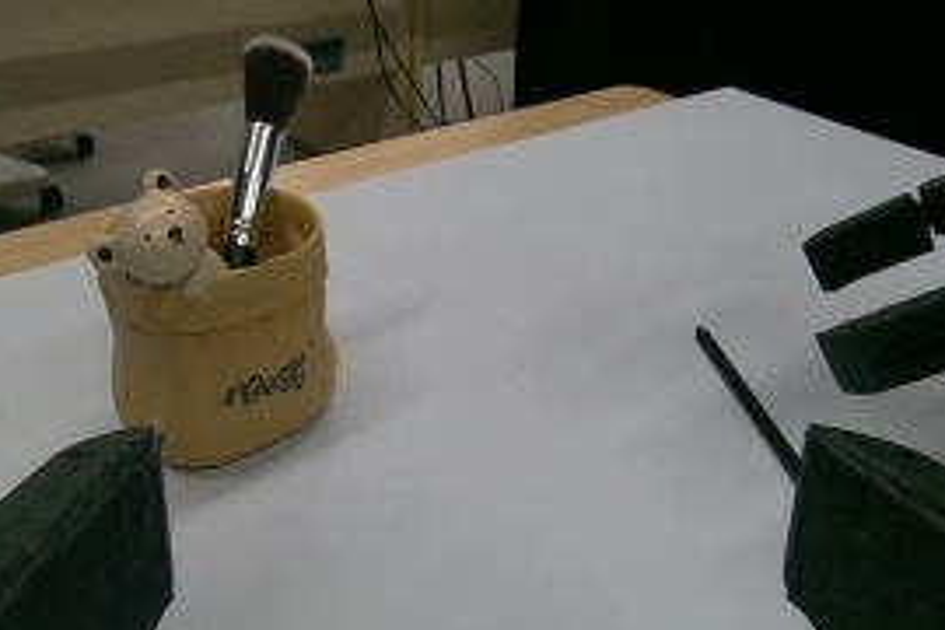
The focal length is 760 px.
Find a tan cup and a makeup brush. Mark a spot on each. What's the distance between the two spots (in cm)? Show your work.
Tan cup: pixel (225, 358), depth ≈ 25.4 cm
Makeup brush: pixel (278, 61), depth ≈ 27.4 cm
Offset across the image ≈ 11.0 cm
Depth offset = 27.4 - 25.4 = 2.0 cm
Total distance = √(offset across the image² + depth offset²) = √(11.0² + 2.0²) = 11.2 cm
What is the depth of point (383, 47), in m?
1.621
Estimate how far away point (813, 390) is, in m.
0.323
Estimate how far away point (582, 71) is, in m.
1.484
